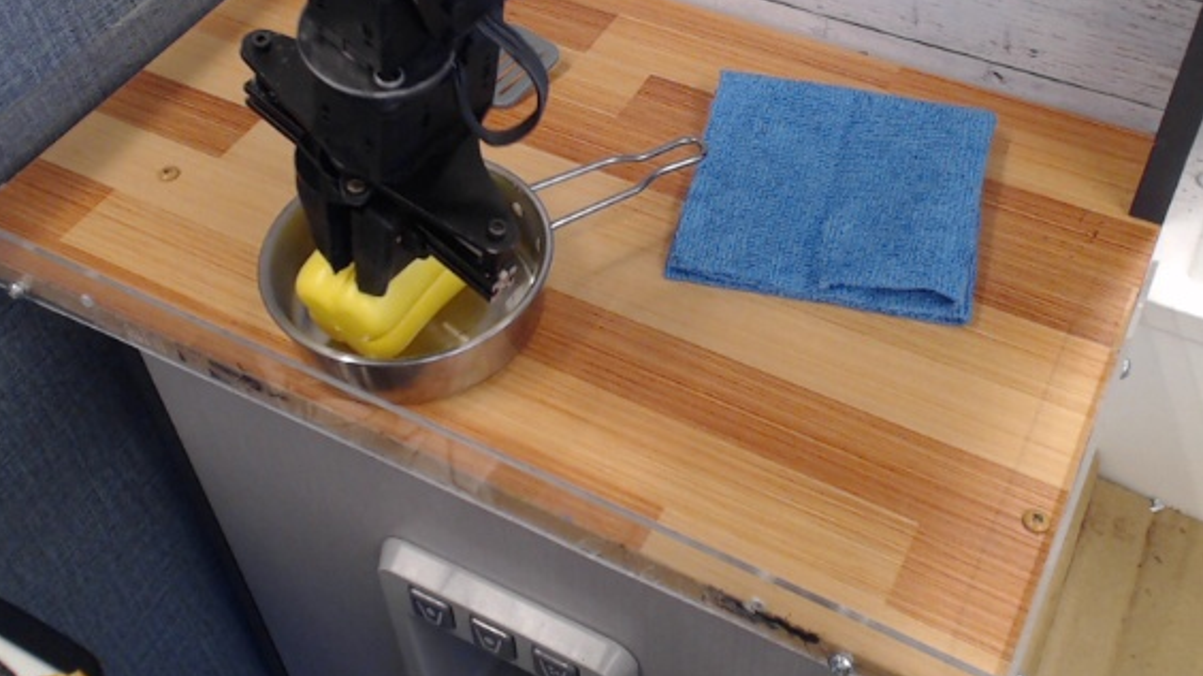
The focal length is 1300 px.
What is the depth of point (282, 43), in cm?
37.9
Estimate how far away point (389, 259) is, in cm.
38.1
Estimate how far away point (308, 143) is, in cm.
37.9
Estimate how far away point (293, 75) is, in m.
0.37
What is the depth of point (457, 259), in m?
0.37
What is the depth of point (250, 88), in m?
0.39
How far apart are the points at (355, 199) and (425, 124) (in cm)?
5.8
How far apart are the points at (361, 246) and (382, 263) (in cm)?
0.9
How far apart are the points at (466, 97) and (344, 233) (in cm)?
7.5
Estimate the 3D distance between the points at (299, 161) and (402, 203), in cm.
3.4
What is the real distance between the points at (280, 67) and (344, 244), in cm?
6.8
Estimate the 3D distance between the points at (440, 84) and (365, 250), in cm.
6.7
